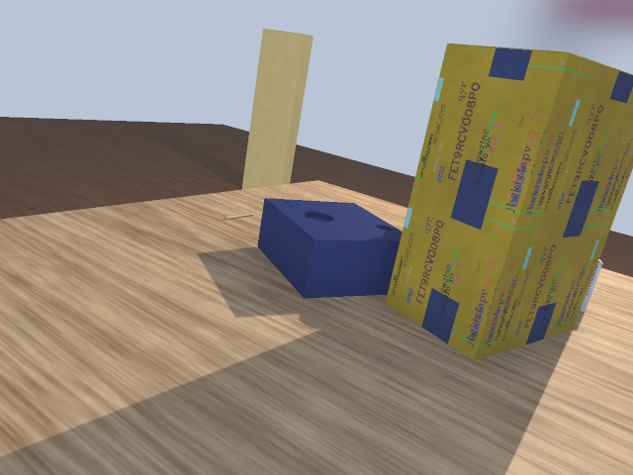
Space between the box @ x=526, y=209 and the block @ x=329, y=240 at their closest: 0.5 inches
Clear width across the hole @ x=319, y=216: 1.4 inches
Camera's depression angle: 18 degrees
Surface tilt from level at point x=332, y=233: 0 degrees
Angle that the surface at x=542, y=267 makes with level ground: 90 degrees
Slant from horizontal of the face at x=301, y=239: 90 degrees
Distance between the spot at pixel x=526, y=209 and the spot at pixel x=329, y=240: 6.9 inches
